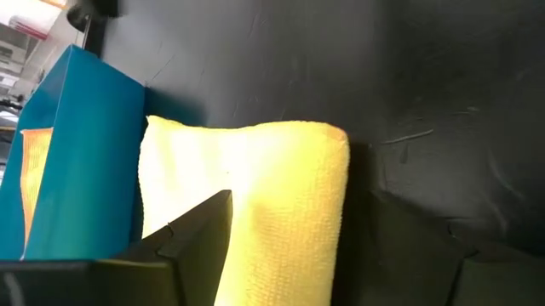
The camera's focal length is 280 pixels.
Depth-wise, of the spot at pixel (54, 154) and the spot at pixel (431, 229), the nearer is the spot at pixel (431, 229).
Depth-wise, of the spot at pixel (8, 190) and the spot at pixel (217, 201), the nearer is the spot at pixel (217, 201).
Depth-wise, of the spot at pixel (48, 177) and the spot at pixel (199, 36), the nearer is the spot at pixel (48, 177).
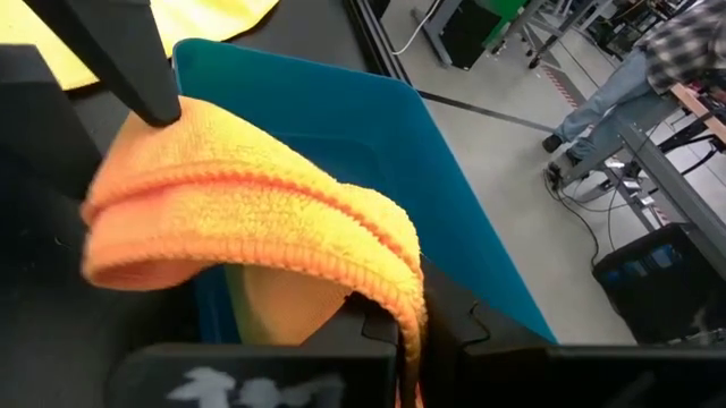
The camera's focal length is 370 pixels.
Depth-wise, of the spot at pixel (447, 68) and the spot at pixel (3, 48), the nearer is the spot at pixel (3, 48).
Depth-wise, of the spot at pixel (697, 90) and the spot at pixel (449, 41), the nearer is the spot at pixel (697, 90).
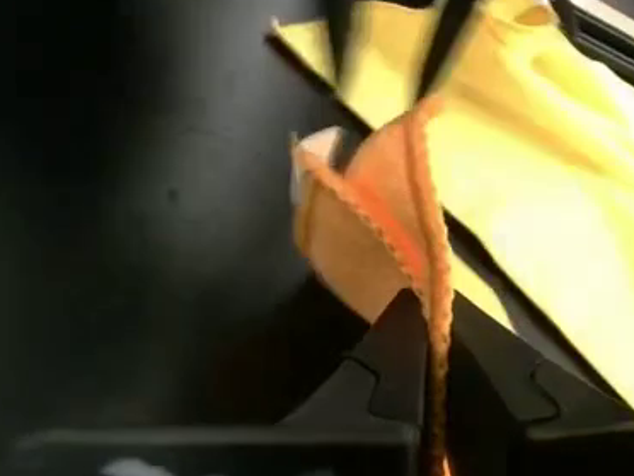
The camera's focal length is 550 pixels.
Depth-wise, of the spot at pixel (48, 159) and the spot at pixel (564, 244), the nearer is the spot at pixel (48, 159).
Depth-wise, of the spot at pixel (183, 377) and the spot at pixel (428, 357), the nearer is the spot at pixel (428, 357).
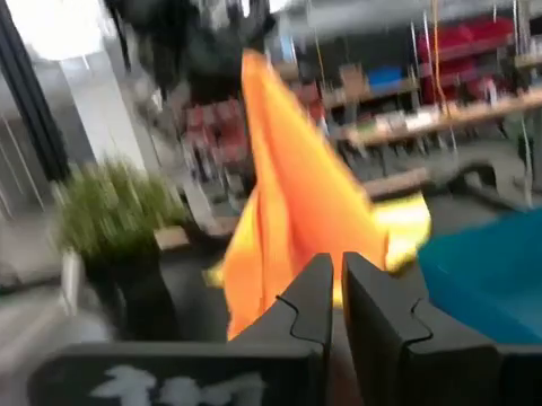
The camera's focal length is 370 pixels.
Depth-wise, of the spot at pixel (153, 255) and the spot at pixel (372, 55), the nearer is the spot at pixel (153, 255).
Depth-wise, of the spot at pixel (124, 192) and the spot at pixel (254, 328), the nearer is the spot at pixel (254, 328).
